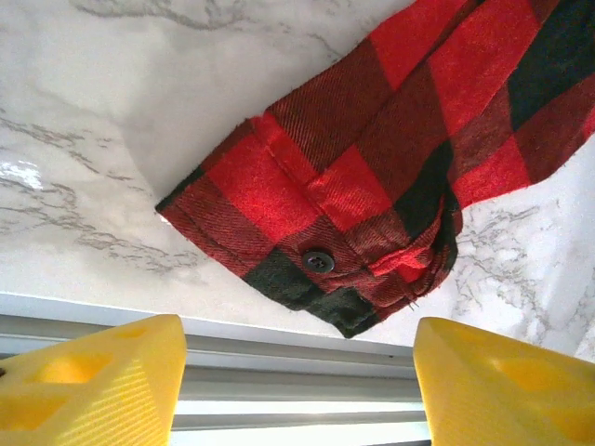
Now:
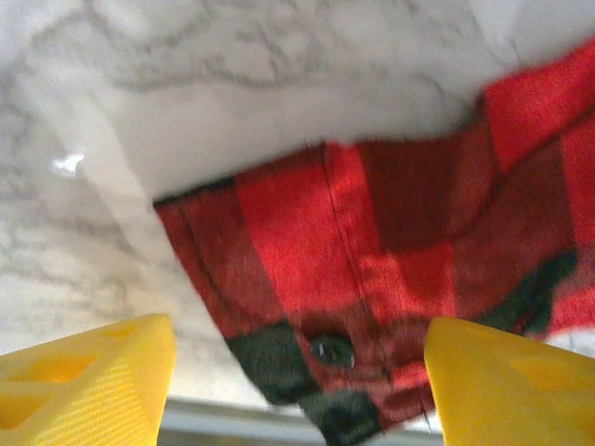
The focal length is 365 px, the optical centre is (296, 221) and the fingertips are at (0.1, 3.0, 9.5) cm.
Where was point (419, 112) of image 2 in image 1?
[314, 63]
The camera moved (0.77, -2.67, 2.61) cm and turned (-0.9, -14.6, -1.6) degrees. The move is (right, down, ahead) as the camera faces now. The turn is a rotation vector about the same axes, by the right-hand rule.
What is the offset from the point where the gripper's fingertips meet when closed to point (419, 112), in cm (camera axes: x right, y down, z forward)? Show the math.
Same point in image 1: (314, 63)
Lens distortion: small
Without the rotation = (314, 63) rotated by (0.9, 14.6, 1.6) degrees = (416, 50)
Parallax in y = 50 - 112 = -62 px
Pixels from centre = 50 - 221 = -171 px
Depth = (focal length · move down - pixels from centre · move ahead) / parallax = (365 · (-2.67) - (-171) · 2.61) / (-62) = (-974.55 - (-446.31)) / (-62) = -528.24 / (-62) = 8.5 cm
Right of the camera = (x - centre x) · depth / focal length = (419 - 296) · 8.5 / 365 = 2.9 cm
Down from the camera = (y - centre y) · depth / focal length = (112 - 221) · 8.5 / 365 = -2.5 cm
Offset = (right, down, depth) - fingertips = (2.9, -2.5, 8.5) - (0.1, 3.0, 9.5) = (2.8, -5.5, -1.0) cm
Between the fingers? no
